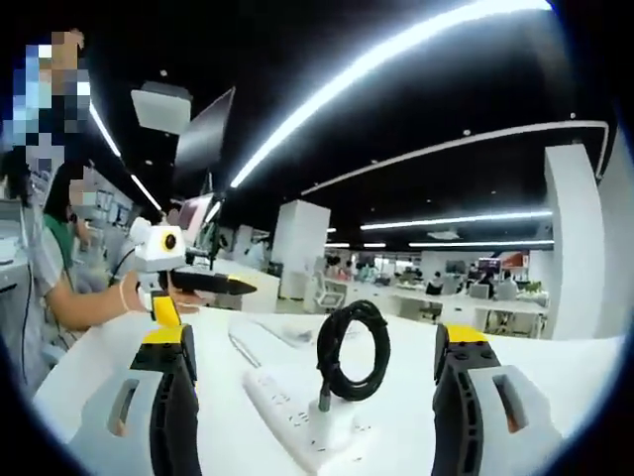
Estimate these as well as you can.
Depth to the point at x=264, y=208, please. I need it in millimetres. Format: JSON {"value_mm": 5691}
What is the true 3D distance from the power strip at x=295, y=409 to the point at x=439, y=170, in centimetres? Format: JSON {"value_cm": 371.6}
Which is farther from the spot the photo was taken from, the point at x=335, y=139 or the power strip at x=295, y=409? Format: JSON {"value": "point at x=335, y=139"}
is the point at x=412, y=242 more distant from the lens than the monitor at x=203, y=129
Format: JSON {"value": true}
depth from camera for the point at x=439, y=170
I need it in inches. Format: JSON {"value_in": 116.0}
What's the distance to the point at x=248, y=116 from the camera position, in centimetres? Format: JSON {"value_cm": 262.2}
